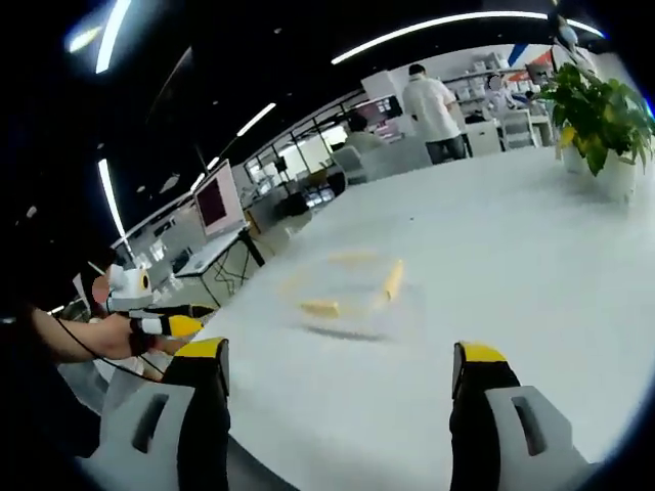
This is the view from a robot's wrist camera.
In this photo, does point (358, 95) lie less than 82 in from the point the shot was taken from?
No.

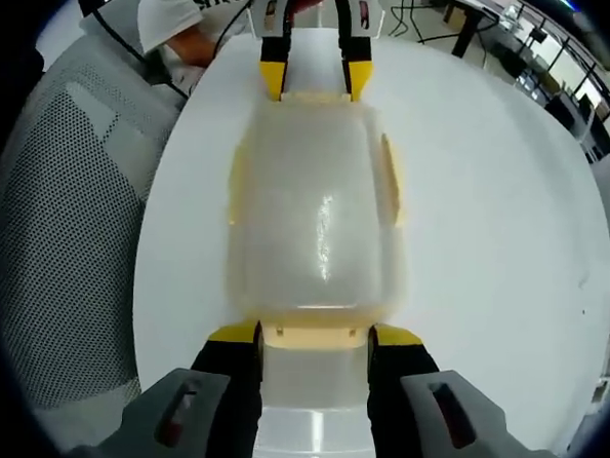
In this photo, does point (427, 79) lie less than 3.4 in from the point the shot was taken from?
No.

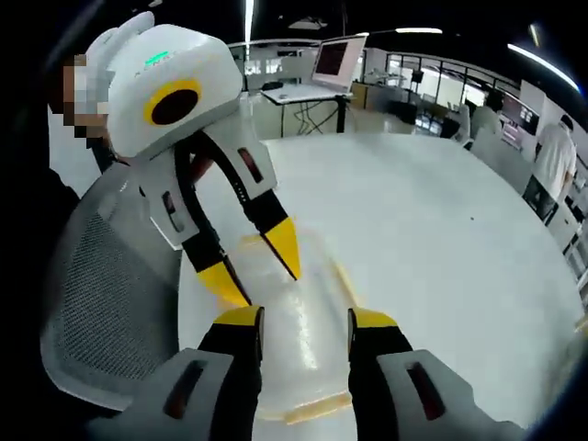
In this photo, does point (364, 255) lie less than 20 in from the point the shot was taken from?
Yes.

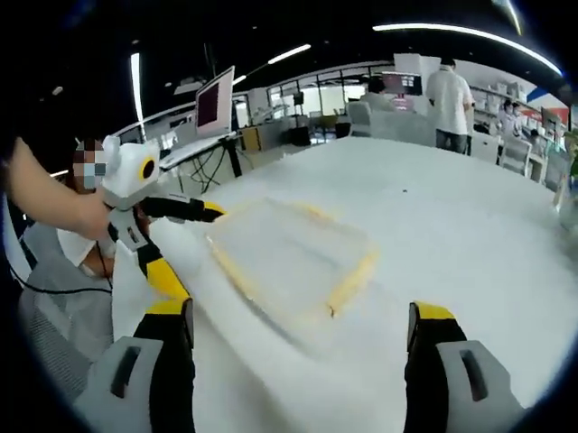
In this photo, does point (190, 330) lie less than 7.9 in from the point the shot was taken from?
Yes.

